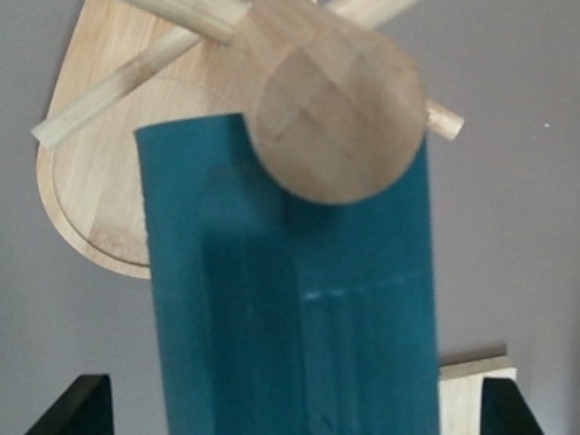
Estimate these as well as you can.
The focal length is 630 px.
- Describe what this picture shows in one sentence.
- A teal sheet-like item lies on a grey surface with a rounded wooden piece over its top edge, wooden sticks and a rounded wooden board behind it, a pale wooden piece at the lower right, and two black gripper fingers at the bottom corners.
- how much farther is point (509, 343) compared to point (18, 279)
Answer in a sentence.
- The depth gap between point (18, 279) and the farther point (509, 343) is 8.6 cm.
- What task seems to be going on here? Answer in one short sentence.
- A gripper seems to be handling or reaching for items on a grey surface, though the exact task isn't clear.
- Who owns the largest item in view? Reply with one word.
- Unknown
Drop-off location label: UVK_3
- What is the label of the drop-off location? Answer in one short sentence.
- The drop-off location label is UVK_3.
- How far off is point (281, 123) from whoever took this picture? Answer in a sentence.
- The camera sees point (281, 123) at a depth of 8.1 cm.
